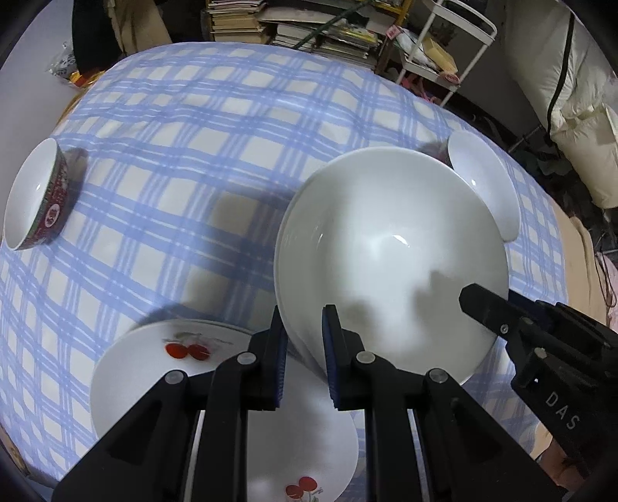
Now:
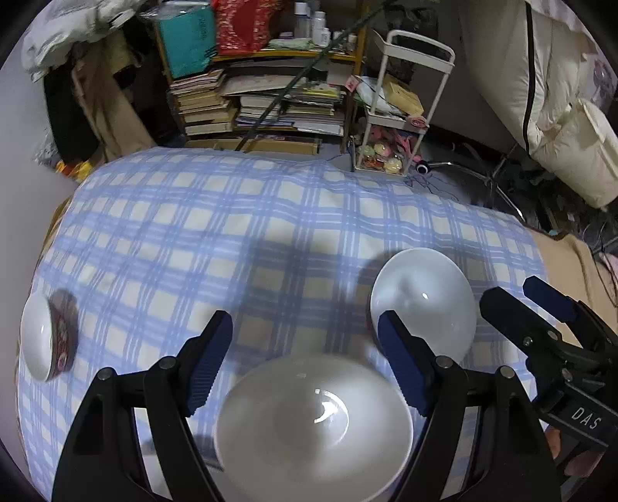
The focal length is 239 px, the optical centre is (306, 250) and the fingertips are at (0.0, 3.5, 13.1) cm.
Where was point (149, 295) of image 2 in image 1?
[192, 133]
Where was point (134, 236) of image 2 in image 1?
[178, 91]
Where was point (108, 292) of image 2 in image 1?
[136, 136]
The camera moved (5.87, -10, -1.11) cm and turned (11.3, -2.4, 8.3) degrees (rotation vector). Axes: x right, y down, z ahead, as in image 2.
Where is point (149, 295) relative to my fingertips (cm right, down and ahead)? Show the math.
Match in image 1: (192, 133)
Lens distortion: too large to triangulate
Estimated depth ≈ 20.9 cm
Right of the camera ≈ -16.5 cm
Down from the camera ≈ 4.8 cm
Offset = (right, down, depth) - fingertips = (-16.5, 4.8, 20.9) - (0.0, 3.5, 13.1) = (-16.5, 1.3, 7.8) cm
If I closed now, would that point be between the fingertips? no
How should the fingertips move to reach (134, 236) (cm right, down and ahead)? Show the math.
Match in image 1: (178, 91)
Lens distortion: too large to triangulate
Estimated depth ≈ 24.4 cm
Right of the camera ≈ -21.6 cm
Down from the camera ≈ -1.8 cm
Offset = (right, down, depth) - fingertips = (-21.6, -1.8, 24.4) - (0.0, 3.5, 13.1) = (-21.6, -5.3, 11.3) cm
If I closed now, would that point be between the fingertips? no
